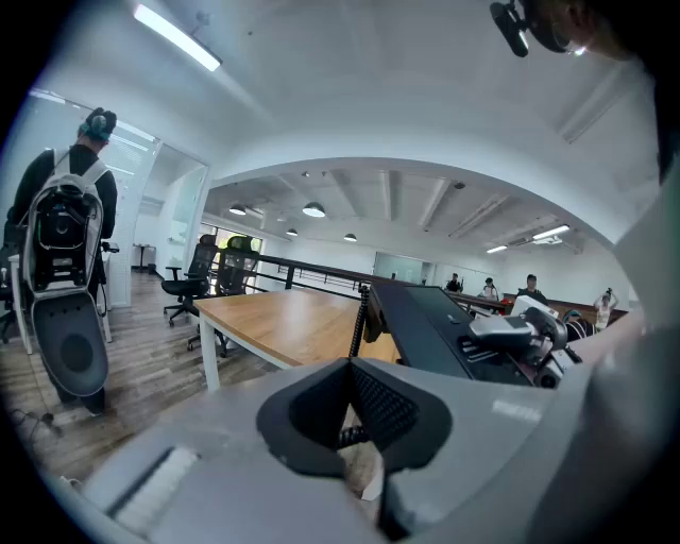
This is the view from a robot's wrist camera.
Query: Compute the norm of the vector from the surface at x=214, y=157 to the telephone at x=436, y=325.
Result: roughly 139.1 inches
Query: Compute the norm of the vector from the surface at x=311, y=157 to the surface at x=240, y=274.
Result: roughly 57.8 inches
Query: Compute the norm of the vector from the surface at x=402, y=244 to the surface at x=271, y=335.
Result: roughly 230.1 inches
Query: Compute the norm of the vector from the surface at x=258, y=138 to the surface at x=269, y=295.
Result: roughly 100.1 inches
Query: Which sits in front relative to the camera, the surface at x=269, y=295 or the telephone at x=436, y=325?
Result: the telephone at x=436, y=325
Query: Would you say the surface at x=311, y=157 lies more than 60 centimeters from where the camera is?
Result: yes
